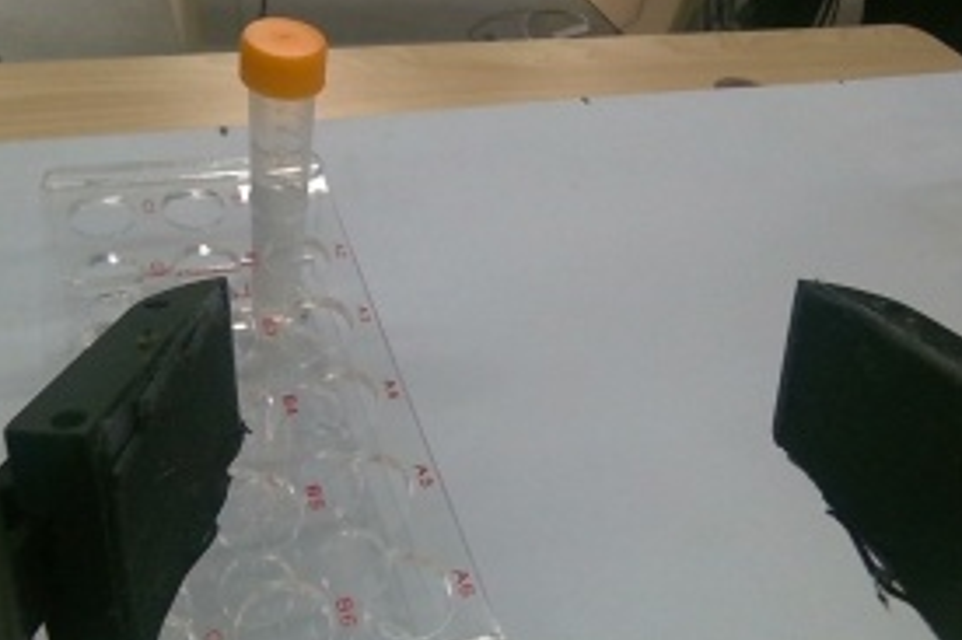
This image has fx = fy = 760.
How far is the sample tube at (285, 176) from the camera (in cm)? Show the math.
Real span ≈ 7.3 cm
Edges: (285, 19), (285, 316)
Span in the image = 316 − 19 = 297 px
Depth = focal length × real span / span in the image = 760 × 7.3 / 297 = 18.7 cm
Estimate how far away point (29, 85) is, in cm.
38.8
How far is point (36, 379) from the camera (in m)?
0.248
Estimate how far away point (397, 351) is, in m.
0.279
